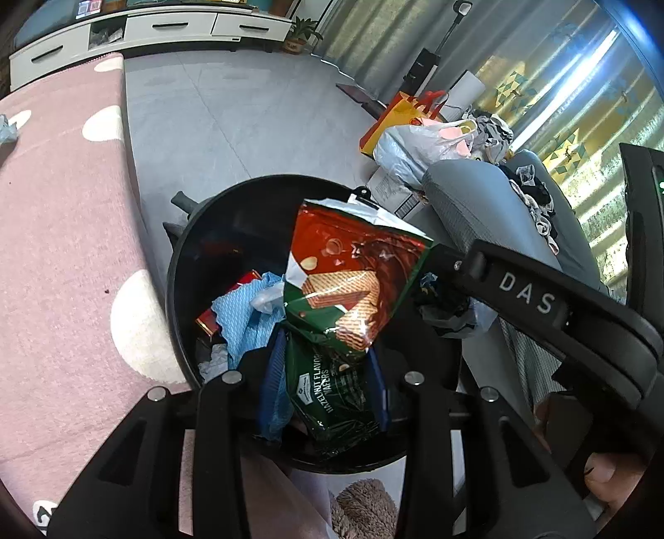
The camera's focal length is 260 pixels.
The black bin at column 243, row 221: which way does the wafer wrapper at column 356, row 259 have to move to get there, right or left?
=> left
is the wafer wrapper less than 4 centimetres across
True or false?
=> False
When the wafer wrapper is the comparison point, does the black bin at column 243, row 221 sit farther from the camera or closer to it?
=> farther
